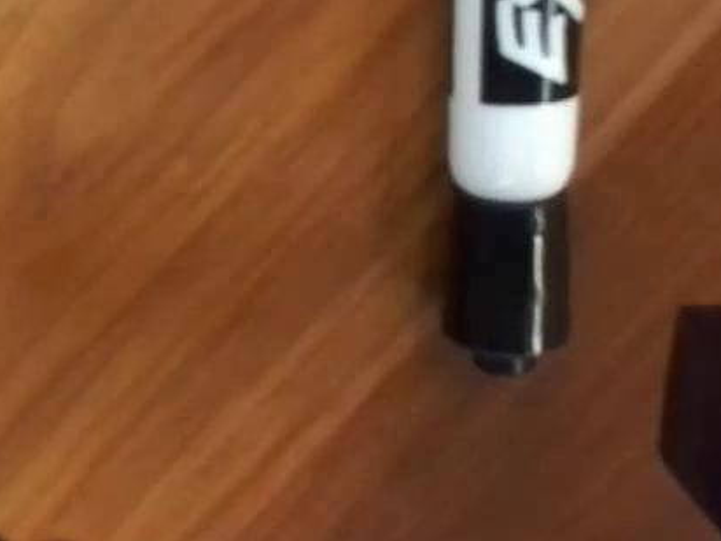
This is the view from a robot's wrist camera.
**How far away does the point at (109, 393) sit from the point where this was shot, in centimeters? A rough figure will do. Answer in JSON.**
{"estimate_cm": 21}

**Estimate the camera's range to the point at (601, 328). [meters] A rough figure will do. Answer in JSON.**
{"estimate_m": 0.22}

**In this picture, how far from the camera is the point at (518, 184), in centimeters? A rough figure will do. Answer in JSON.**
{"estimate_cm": 19}

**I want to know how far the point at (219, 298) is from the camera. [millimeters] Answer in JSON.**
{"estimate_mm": 207}

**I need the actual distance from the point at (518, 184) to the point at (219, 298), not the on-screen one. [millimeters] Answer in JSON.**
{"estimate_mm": 50}

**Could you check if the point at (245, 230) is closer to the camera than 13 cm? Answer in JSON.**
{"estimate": false}

